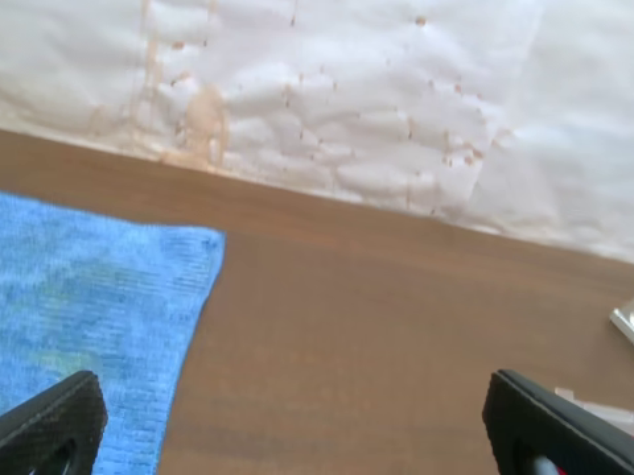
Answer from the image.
Input: Note to self: check how much farther the spot at 618,269 is from the camera than the spot at 37,238. I need it in mm.
Output: 276 mm behind.
Input: Estimate the distance from the camera to the white papered wall at 399,106. I need it in mm.
Output: Close to 574 mm.
Input: What's the z-distance of the spot at 444,396 from the camera, in mm?
Output: 344 mm from the camera.
Input: For the spot at 486,339 and the spot at 432,50, whose distance to the camera is larger?
Output: the spot at 432,50
Input: Estimate how far from the lens the spot at 149,153 is. I need it in mm.
Output: Roughly 591 mm.
Input: How far away from the viewer does the spot at 352,102 sit, in mm?
Output: About 570 mm from the camera.
